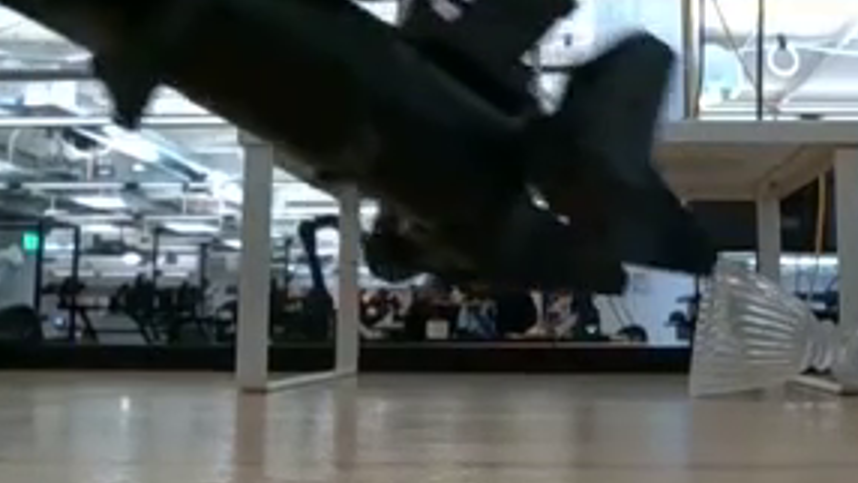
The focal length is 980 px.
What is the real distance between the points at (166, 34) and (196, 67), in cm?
1.3
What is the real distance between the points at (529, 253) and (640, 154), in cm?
12.9
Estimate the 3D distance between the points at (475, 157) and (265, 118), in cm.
7.0
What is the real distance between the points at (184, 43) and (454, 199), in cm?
9.7
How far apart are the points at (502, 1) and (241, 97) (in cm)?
9.9
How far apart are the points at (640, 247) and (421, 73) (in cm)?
9.6
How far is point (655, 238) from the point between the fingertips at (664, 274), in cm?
5.3
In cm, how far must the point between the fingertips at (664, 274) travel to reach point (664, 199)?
5.5
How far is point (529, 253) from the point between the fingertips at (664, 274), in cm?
5.6
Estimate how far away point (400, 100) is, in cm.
32.2
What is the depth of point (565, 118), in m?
0.287
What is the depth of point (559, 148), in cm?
27.9
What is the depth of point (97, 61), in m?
0.303
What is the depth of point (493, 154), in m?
0.336
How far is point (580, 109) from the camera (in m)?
0.283
